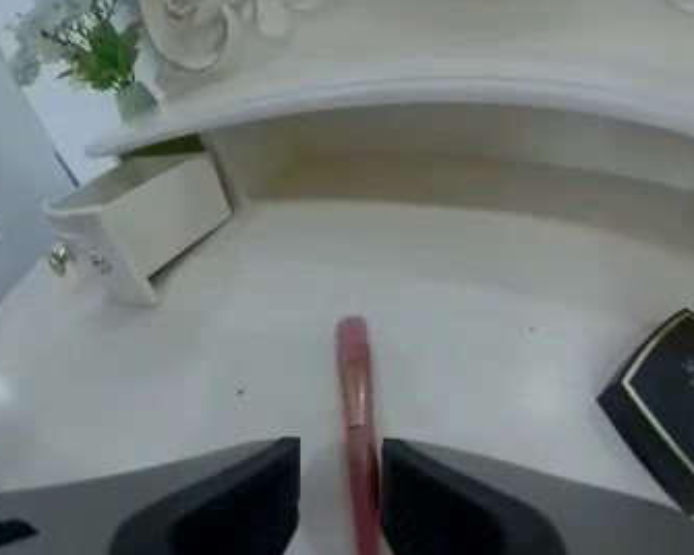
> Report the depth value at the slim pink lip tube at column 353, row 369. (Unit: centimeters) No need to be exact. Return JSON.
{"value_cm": 13}
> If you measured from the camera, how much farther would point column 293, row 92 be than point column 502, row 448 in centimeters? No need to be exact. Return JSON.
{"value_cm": 6}
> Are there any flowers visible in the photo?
Yes, there are pale flowers with green leaves in the upper left.
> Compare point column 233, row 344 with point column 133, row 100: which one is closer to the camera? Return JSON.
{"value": "point column 233, row 344"}
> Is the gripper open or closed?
It is open.
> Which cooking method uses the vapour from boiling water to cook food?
Steaming.
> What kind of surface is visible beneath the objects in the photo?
The objects are on a smooth, white tabletop that appears to belong to a dresser or vanity.
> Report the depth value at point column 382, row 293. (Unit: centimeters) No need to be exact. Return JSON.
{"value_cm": 17}
